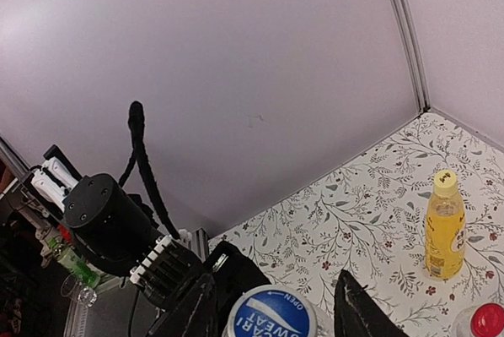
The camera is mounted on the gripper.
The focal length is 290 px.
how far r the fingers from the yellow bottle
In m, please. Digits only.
0.306
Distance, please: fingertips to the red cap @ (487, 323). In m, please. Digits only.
0.209
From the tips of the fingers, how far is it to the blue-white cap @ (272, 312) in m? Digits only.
0.012
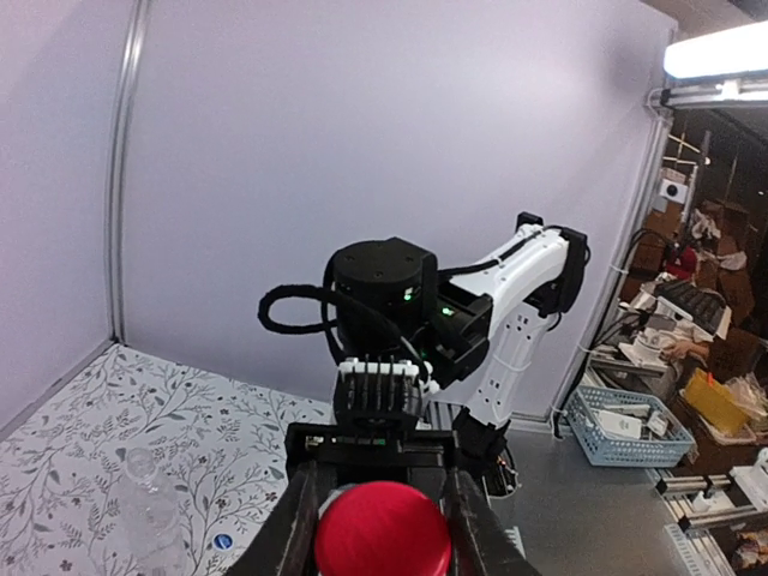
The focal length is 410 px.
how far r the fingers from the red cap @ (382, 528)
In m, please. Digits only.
0.015
